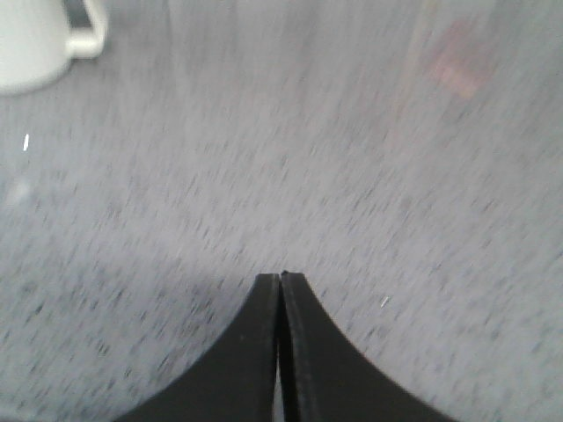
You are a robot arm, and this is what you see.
**Question:** Camera-to-spot at (495,190) range?
**Answer:** 0.253m

**Question:** Estimate how far the spot at (495,190) lies from the spot at (54,375) in the physical scene.
**Answer:** 0.243m

**Question:** closest to cam between the spot at (54,375) and the spot at (160,168)?
**Answer:** the spot at (54,375)

**Question:** What distance separates the spot at (478,355) from the spot at (524,221)?
**Answer:** 0.089m

**Question:** Next: the spot at (524,221) or the spot at (248,397), which is closer to the camera?
**Answer:** the spot at (248,397)

**Question:** Can you tell me which is farther away, the spot at (77,127) or the spot at (478,355)?
**Answer:** the spot at (77,127)

**Question:** Say how far the spot at (248,397) is from the spot at (77,127).
**Answer:** 0.256m

